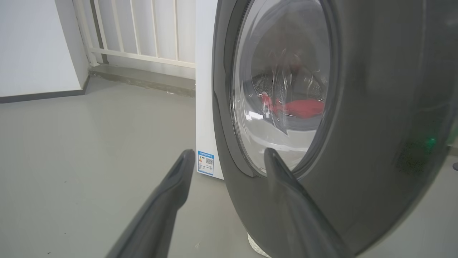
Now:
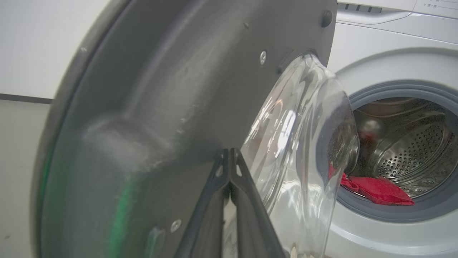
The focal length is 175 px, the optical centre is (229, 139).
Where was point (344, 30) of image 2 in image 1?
out of view
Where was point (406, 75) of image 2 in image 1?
out of view
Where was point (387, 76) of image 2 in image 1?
out of view
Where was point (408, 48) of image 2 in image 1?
out of view
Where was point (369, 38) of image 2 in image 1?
out of view
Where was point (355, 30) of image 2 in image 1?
out of view
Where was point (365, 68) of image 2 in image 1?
out of view
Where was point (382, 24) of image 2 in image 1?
out of view
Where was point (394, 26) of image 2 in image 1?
out of view
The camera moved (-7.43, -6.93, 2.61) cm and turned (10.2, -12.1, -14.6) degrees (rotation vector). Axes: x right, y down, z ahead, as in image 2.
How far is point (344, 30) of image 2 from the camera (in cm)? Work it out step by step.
Match in image 1: out of view, so can't triangulate
Depth by eye ~ 35.2 cm
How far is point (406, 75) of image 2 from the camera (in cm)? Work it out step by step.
Match in image 1: out of view, so can't triangulate
Depth by eye ~ 33.3 cm
